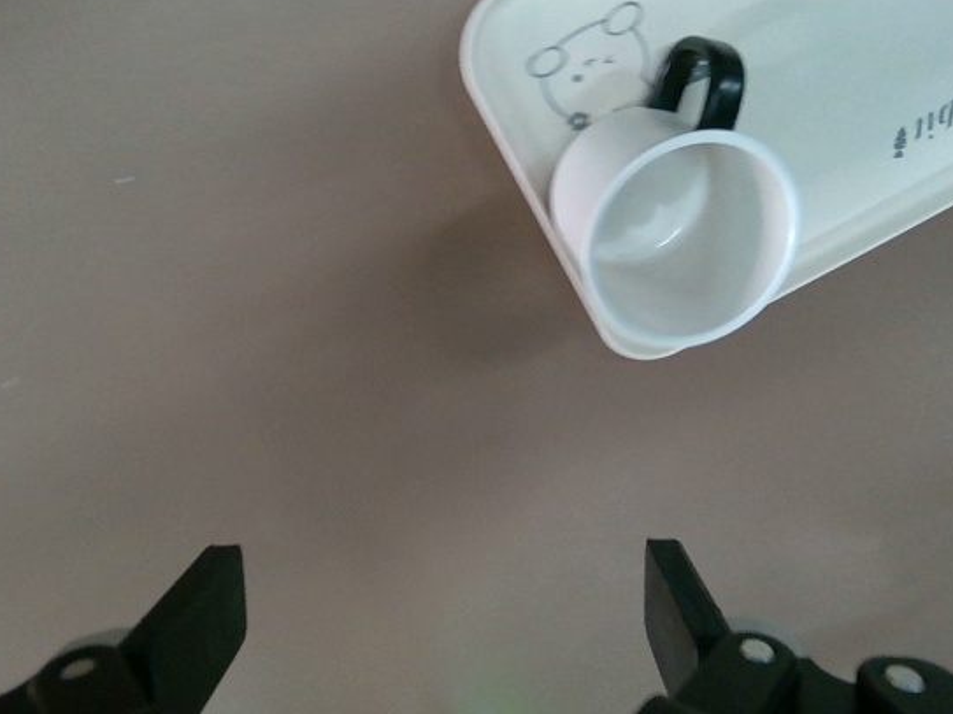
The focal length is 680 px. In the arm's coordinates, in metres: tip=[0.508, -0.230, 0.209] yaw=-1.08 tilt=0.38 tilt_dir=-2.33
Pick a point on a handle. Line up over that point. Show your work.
Handle: at (690, 51)
Going straight down, the gripper lands at: (416, 244)
Gap right in the picture ~ 0.128 m
Gap up in the picture ~ 0.093 m
Picture right, in the arm's axes = (cos(yaw), sin(yaw)) = (cos(-1.08), sin(-1.08)) = (0.471, -0.882)
Picture up, in the arm's axes = (-sin(yaw), cos(yaw)) = (0.882, 0.471)
Move = gap right * picture right + gap up * picture up = 0.128 * (0.471, -0.882) + 0.093 * (0.882, 0.471) = (0.142, -0.069) m
Goal = tip + move = (0.508, -0.230) + (0.142, -0.069) = (0.650, -0.299) m
Length of the move = sqrt(0.142**2 + (-0.069)**2) = 0.158 m
Already lined up (within 0.02 m)? 0.158 >= 0.02, so no
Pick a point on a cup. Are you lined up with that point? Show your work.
Cup: at (674, 213)
Going straight down, the gripper lands at: (416, 244)
Gap right in the picture ~ 0.139 m
Gap up in the picture ~ 0.007 m
Picture right, in the arm's axes = (cos(yaw), sin(yaw)) = (cos(-1.08), sin(-1.08)) = (0.471, -0.882)
Picture up, in the arm's axes = (-sin(yaw), cos(yaw)) = (0.882, 0.471)
Move = gap right * picture right + gap up * picture up = 0.139 * (0.471, -0.882) + 0.007 * (0.882, 0.471) = (0.072, -0.119) m
Goal = tip + move = (0.508, -0.230) + (0.072, -0.119) = (0.580, -0.349) m
Length of the move = sqrt(0.072**2 + (-0.119)**2) = 0.139 m
Lined up (within 0.02 m)? 0.139 >= 0.02, so no
